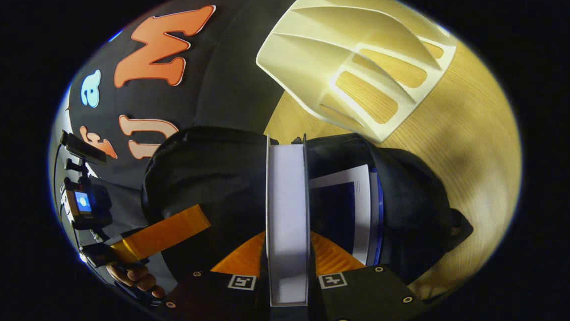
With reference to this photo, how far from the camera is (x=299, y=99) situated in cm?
16.8

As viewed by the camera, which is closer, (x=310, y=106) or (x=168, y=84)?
(x=310, y=106)

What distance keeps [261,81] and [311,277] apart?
610mm

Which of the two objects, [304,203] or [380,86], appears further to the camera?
[380,86]

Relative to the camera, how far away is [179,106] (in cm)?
48.3

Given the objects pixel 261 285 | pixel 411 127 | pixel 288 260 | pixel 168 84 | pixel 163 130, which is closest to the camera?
pixel 261 285

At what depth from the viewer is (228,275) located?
0.200 feet

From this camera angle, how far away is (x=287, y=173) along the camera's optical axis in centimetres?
13.9

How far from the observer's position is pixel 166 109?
0.462m

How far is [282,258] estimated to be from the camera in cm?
10.5

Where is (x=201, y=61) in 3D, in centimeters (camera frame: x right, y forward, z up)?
(-26.0, 36.6, 36.6)

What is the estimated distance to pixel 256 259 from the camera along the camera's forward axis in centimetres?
9.1

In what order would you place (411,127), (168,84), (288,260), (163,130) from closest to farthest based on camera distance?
1. (288,260)
2. (411,127)
3. (168,84)
4. (163,130)

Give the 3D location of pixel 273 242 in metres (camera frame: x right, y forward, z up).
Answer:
(-0.009, 0.113, -0.074)

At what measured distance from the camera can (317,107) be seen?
0.174 meters

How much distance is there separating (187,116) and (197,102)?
8.4 centimetres

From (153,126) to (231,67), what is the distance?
0.424 m

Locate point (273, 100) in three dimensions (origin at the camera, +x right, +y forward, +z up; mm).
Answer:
(-47, 610, 276)

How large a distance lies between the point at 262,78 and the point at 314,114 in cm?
46.3

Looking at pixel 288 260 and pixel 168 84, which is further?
pixel 168 84

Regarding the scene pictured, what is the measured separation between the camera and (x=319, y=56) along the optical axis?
0.276 meters

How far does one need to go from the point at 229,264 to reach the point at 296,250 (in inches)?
2.15

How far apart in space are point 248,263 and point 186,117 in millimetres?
642
